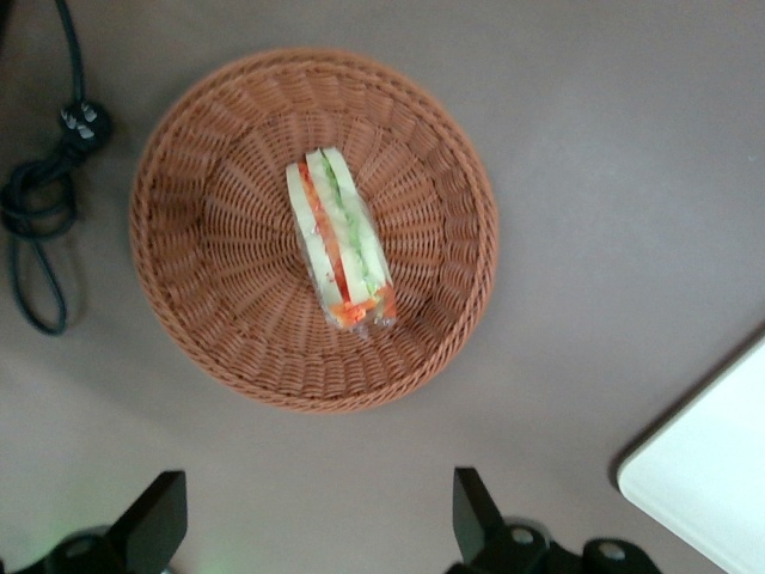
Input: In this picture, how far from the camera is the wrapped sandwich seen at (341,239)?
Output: 12.6 inches
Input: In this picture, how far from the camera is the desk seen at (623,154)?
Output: 15.3 inches
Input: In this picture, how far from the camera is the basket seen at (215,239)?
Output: 16.1 inches
